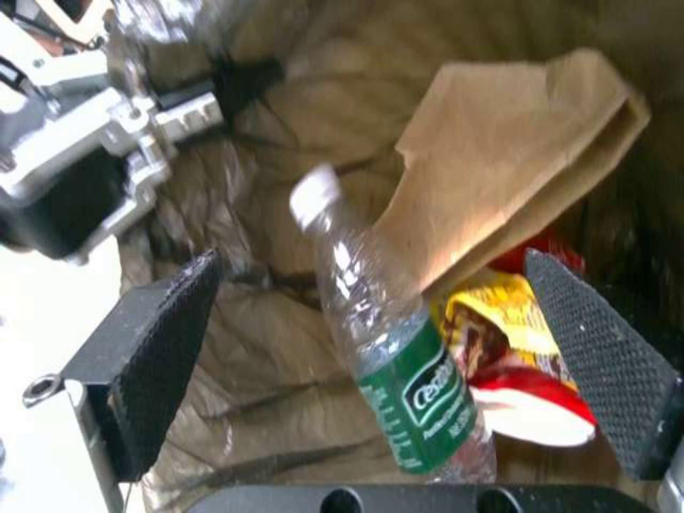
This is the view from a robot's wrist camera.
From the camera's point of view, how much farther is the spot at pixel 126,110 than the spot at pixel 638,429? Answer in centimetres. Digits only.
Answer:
8.2
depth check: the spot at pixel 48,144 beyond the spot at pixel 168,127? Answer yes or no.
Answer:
No.
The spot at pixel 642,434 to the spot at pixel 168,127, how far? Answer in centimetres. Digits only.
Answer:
19.6
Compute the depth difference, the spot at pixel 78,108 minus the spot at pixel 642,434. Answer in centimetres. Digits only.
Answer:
7.9
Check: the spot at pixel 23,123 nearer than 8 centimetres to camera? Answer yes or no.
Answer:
No.
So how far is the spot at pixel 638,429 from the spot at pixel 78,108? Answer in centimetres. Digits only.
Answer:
21.5
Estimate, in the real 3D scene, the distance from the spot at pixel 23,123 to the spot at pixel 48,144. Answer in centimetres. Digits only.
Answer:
1.5
